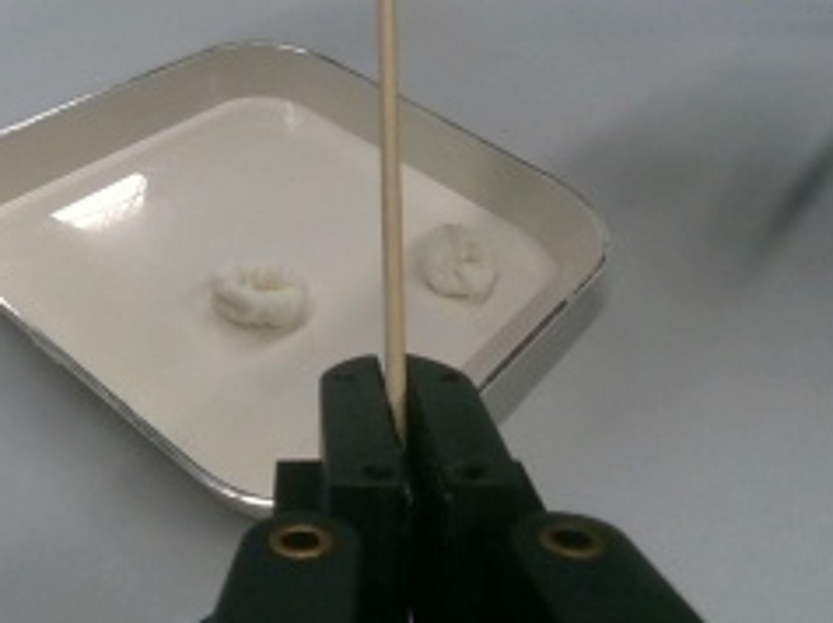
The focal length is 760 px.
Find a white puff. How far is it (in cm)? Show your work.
Position in the image: (260, 292)
Opposite edges: (215, 295), (306, 295)
Size in the image = 306 - 215 = 91 px
True size ≈ 2.3 cm
Depth = focal length · true size / size in the image = 760 · 2.3 / 91 = 19.2 cm
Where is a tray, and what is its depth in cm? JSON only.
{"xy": [201, 169], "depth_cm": 24.2}
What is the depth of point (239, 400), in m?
0.184
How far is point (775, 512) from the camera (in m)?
0.184
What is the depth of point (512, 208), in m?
0.240
